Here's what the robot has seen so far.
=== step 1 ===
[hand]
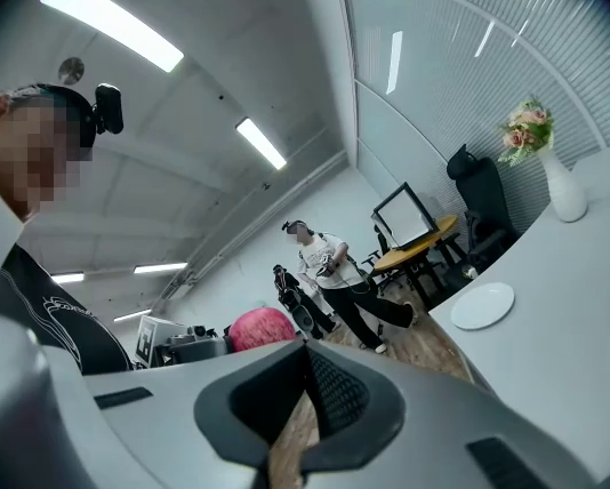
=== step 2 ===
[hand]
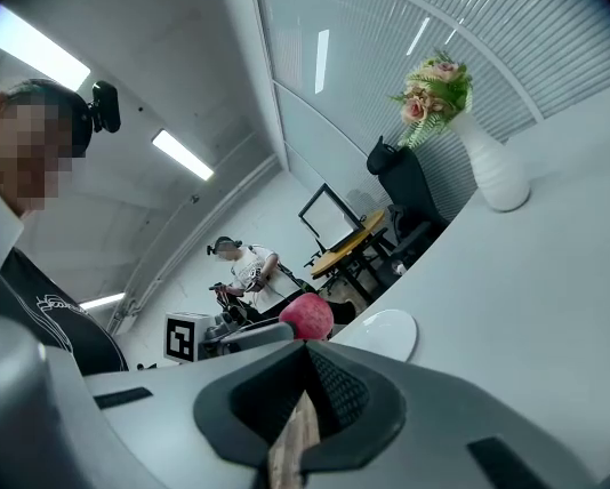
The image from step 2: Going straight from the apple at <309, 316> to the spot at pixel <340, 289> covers 293 cm.
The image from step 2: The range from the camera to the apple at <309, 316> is 19 cm.
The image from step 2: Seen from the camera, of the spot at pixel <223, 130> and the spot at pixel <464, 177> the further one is the spot at pixel <223, 130>.
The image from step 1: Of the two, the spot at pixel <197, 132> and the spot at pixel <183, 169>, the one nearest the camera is the spot at pixel <197, 132>.
